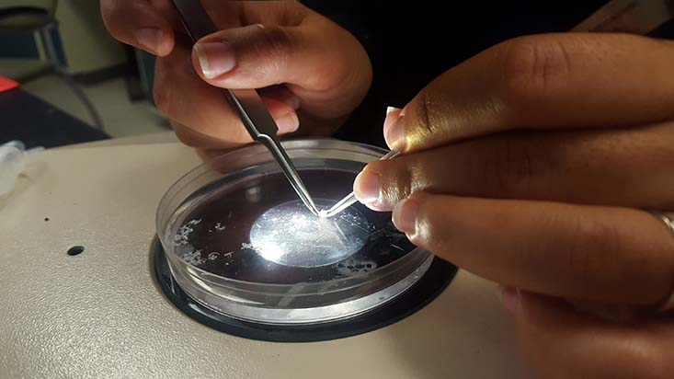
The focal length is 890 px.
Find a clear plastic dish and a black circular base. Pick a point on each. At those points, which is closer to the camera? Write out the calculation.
Clear plastic dish: pixel (280, 244), depth ≈ 29.1 cm
Black circular base: pixel (308, 332), depth ≈ 25.9 cm
Compare the depths: 25.9 < 29.1
Answer: black circular base
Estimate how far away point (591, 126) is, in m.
0.235
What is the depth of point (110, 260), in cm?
29.2
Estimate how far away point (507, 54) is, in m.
0.236
